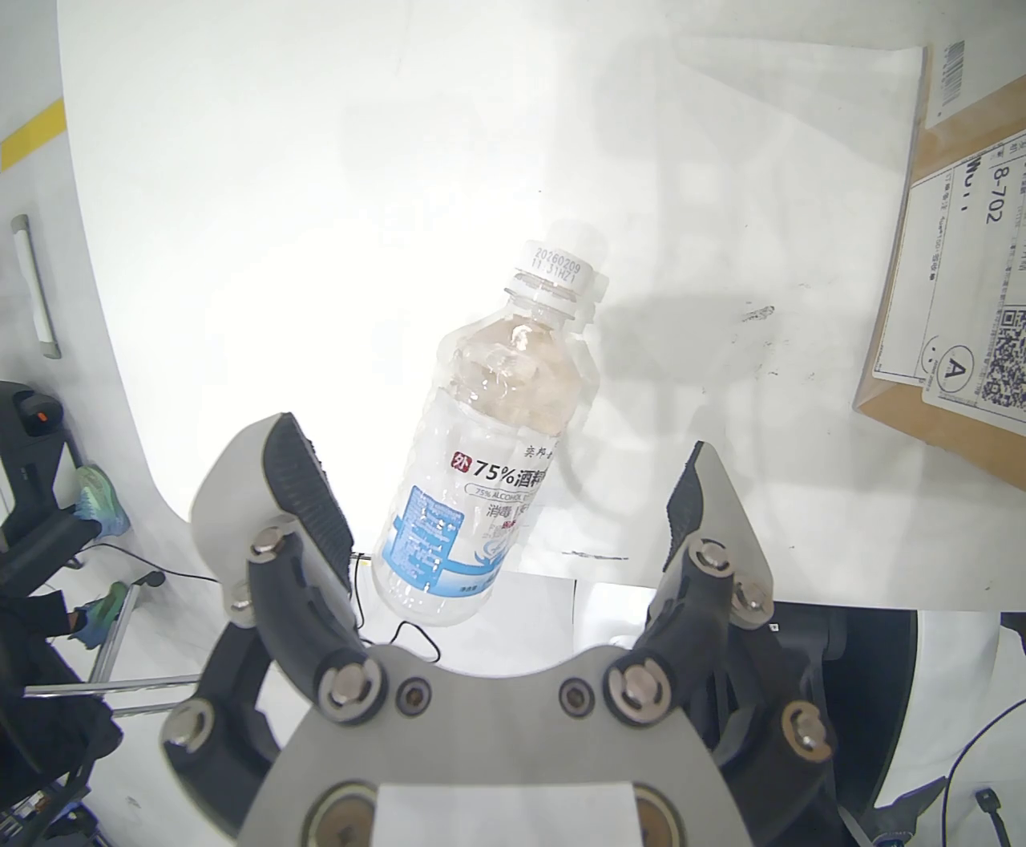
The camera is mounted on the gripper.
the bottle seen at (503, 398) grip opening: 56 mm
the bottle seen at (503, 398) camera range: 146 mm
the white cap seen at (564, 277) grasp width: 28 mm
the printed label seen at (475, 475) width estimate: 53 mm
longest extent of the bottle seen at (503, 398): 172 mm
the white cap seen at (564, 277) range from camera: 140 mm
